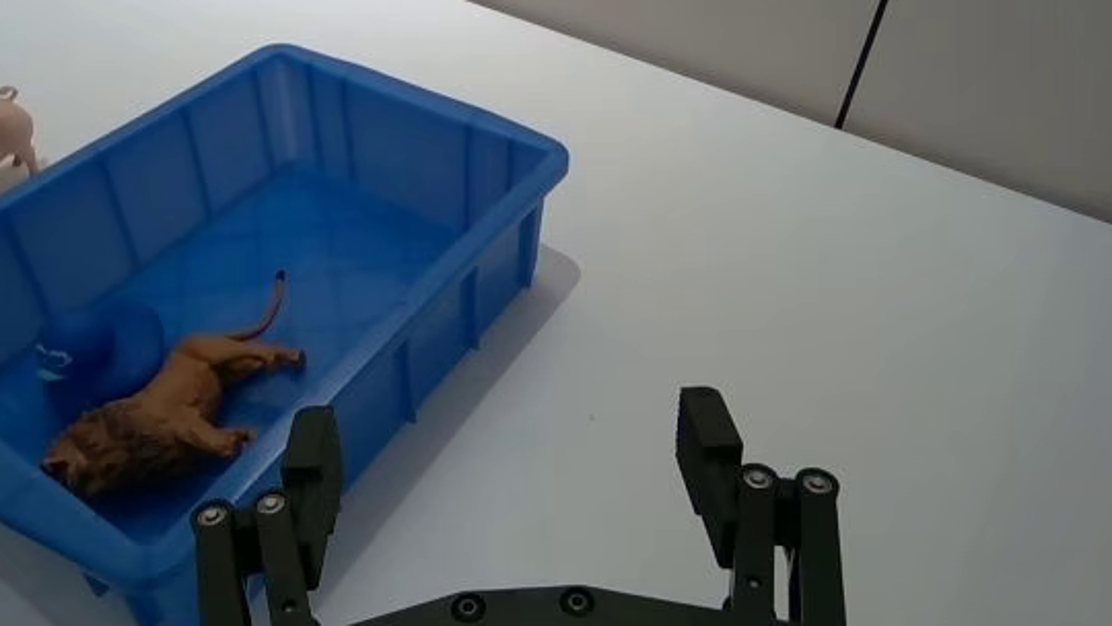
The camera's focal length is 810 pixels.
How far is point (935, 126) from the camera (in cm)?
49.3
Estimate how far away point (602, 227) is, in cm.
43.6
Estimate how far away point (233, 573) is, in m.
0.14
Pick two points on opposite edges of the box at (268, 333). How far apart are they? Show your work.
True span ≈ 18.1 cm
Edge pixels: (82, 149), (383, 447)
Apparent span = √((383 - 82)² + (447 - 149)²) = 424 px
